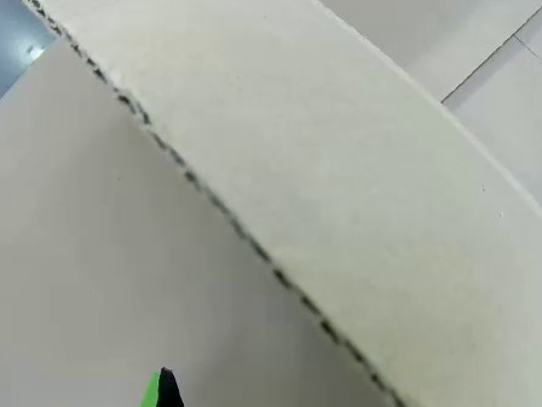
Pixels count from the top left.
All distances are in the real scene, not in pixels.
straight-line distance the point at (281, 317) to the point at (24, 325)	7 inches
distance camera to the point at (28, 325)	11 inches
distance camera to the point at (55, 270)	11 inches
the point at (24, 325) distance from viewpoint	11 inches
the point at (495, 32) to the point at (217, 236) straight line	9 inches
